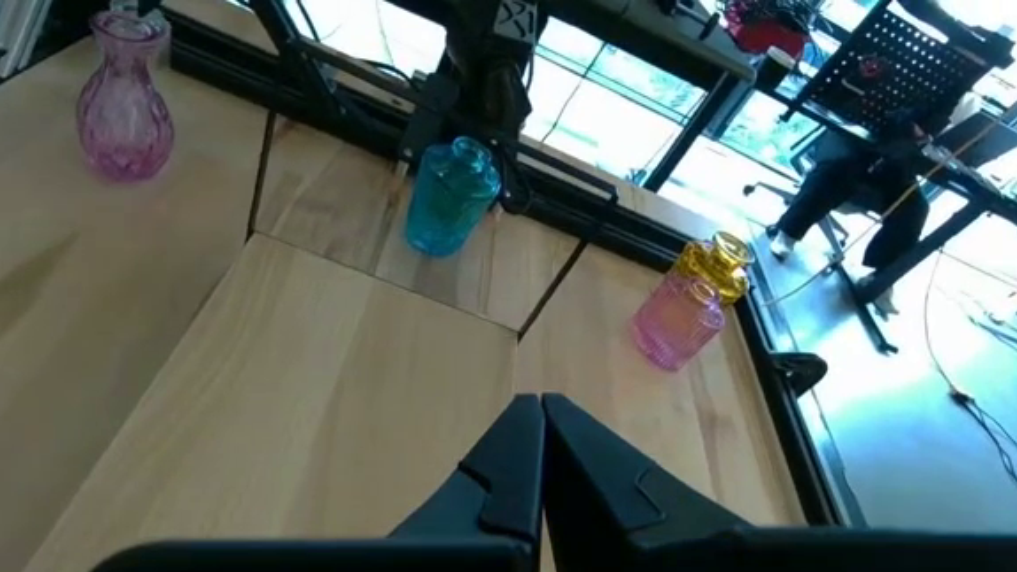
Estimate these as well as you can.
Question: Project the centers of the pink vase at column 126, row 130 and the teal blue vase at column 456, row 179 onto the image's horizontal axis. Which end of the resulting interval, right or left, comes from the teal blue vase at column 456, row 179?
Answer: Right

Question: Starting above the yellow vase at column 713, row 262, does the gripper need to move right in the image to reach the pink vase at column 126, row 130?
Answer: No

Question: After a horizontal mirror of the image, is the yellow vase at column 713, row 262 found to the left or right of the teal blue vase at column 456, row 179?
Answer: Left

